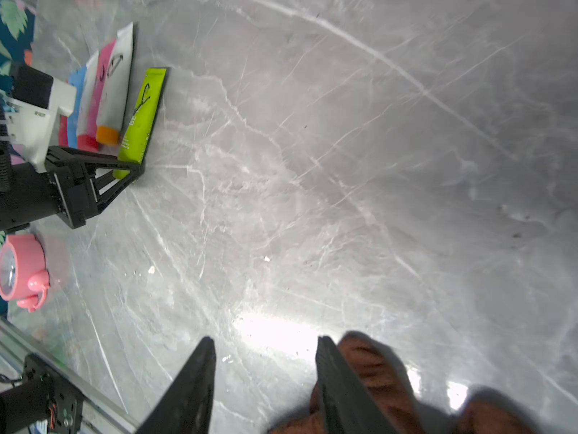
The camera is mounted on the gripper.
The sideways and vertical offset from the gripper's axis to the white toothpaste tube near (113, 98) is 0.215 meters to the left and 0.068 meters up.
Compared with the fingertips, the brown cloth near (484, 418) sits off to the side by 0.147 meters to the right.
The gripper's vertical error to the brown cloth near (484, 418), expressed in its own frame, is 0.094 meters down.
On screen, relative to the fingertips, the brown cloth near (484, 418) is lower.
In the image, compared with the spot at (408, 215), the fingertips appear lower.
